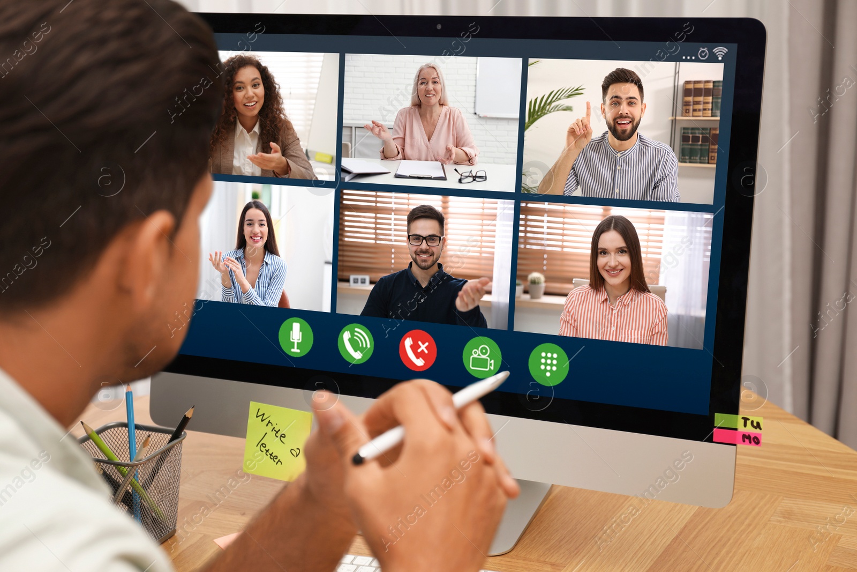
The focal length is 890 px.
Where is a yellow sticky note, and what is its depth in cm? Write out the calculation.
Pixel: (276, 441)
Edge pixels: (273, 477), (278, 407)
Size in pixels = √((278 − 273)² + (477 − 407)²) = 70 px
Actual size ≈ 7.5 cm
Depth = focal length × actual size ÷ size in pixels = 890 × 7.5 ÷ 70 = 95.4 cm
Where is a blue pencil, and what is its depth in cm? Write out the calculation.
Pixel: (132, 447)
Edge pixels: (127, 385), (137, 520)
Size in pixels = √((137 − 127)² + (520 − 385)²) = 135 px
Actual size ≈ 13.6 cm
Depth = focal length × actual size ÷ size in pixels = 890 × 13.6 ÷ 135 = 89.7 cm
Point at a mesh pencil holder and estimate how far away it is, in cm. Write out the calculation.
Pixel: (148, 474)
Edge pixels: (113, 423), (175, 532)
Size in pixels = √((175 − 113)² + (532 − 423)²) = 125 px
Actual size ≈ 12.3 cm
Depth = focal length × actual size ÷ size in pixels = 890 × 12.3 ÷ 125 = 87.6 cm
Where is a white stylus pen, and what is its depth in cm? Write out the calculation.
Pixel: (399, 431)
Edge pixels: (351, 460), (508, 373)
Size in pixels = √((508 − 351)² + (460 − 373)²) = 179 px
Actual size ≈ 12.3 cm
Depth = focal length × actual size ÷ size in pixels = 890 × 12.3 ÷ 179 = 61.2 cm
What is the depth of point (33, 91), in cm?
50.8
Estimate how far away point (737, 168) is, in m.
0.804
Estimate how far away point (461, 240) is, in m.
0.849
